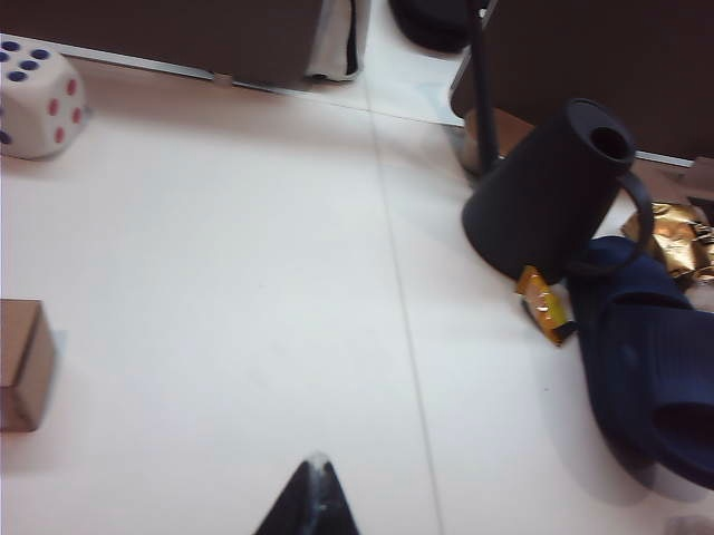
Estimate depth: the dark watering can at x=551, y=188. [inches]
20.4 in.

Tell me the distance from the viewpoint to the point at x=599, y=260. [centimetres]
59.4 cm.

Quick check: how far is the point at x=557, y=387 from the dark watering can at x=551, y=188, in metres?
0.201 m.

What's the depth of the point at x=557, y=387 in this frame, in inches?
20.1 in.

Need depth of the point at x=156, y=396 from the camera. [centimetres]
39.4 cm.

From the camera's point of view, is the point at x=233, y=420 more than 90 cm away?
No.

